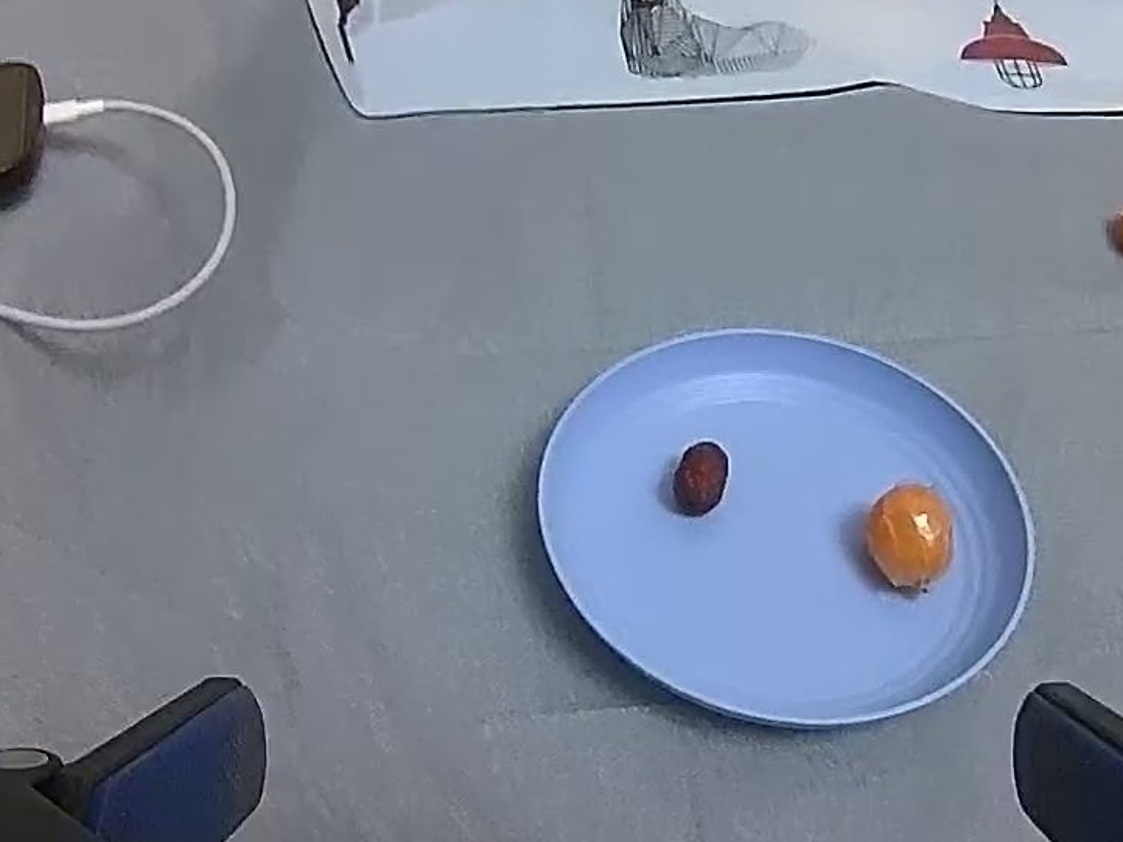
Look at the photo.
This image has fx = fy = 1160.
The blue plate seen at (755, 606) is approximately 19.8 cm in width.
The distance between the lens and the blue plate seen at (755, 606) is 44.0 cm.
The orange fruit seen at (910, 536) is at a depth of 44.0 cm.
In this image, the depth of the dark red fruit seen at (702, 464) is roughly 46.7 cm.
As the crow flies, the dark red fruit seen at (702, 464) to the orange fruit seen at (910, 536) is 8.9 cm.
